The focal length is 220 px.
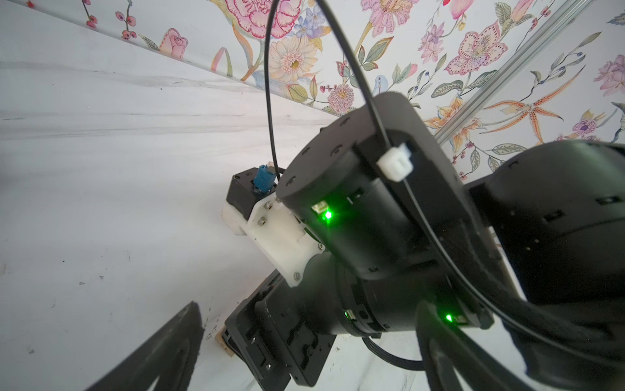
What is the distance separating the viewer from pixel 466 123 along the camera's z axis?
0.823 m

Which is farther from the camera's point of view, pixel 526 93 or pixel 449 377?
pixel 526 93

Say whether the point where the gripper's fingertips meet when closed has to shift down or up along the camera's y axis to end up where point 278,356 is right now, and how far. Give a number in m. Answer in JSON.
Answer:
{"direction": "down", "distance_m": 0.061}

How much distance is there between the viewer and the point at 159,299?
221 millimetres

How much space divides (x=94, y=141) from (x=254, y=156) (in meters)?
0.217

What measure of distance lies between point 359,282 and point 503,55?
939 millimetres

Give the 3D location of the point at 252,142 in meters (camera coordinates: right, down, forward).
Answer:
(-0.111, -0.084, 0.425)

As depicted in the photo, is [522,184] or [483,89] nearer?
[522,184]

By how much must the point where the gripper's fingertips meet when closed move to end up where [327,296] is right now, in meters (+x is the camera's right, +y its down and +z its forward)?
(0.013, 0.018, 0.057)

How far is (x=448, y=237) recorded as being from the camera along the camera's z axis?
0.087 meters

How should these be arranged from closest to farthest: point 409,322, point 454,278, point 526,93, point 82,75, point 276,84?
point 454,278
point 409,322
point 82,75
point 276,84
point 526,93

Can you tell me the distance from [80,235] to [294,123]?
1.368 ft

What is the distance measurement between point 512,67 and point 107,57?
1076 millimetres

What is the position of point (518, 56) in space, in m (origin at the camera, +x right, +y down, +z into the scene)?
(0.665, -0.394, 0.697)

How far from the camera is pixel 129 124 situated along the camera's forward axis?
328 mm

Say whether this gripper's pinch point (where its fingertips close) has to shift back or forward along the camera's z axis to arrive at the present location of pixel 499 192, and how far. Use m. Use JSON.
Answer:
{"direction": "forward", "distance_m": 0.022}

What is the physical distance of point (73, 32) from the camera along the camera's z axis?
0.388 metres

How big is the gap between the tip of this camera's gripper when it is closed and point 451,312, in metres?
0.071

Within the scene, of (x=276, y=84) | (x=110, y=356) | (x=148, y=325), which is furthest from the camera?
(x=276, y=84)

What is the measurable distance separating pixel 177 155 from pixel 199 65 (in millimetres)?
322

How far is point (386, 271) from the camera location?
0.336ft

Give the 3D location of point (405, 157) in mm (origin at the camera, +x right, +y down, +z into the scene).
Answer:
(32, -10, 74)

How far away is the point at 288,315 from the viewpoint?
6.18 inches

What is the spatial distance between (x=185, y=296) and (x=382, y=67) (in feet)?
2.328

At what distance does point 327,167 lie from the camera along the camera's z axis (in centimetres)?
8.3

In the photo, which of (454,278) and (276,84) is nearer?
(454,278)

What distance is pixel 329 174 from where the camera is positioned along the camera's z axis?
3.25 inches
